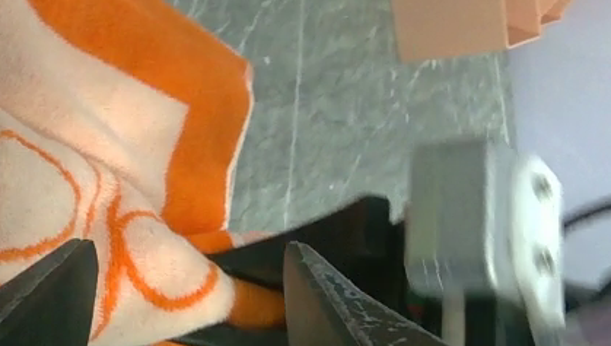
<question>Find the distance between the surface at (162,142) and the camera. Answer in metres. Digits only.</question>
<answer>0.303</answer>
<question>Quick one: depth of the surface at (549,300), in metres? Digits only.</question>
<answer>0.170</answer>
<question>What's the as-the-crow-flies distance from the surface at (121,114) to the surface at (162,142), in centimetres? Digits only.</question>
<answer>2.8</answer>
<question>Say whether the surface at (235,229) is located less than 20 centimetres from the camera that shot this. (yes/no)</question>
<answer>No</answer>
